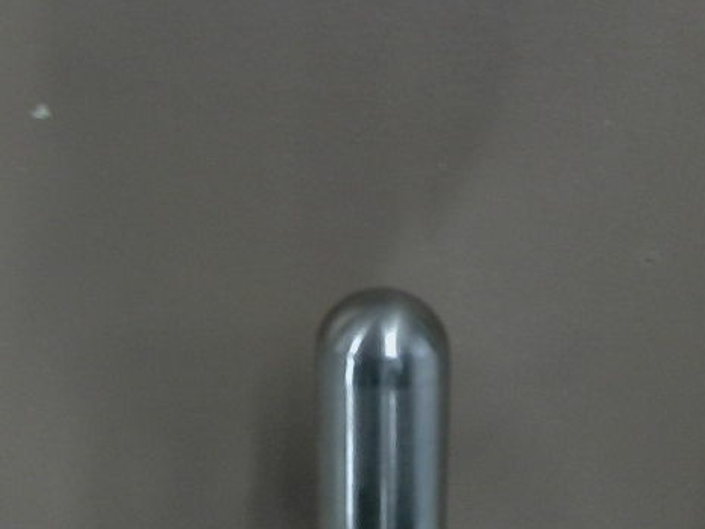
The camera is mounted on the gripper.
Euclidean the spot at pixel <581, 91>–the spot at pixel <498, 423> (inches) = 4.5
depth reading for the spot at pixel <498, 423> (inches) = 9.8
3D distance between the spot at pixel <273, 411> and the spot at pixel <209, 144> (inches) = 3.8
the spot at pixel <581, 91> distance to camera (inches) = 8.6
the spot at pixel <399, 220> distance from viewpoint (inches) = 9.1
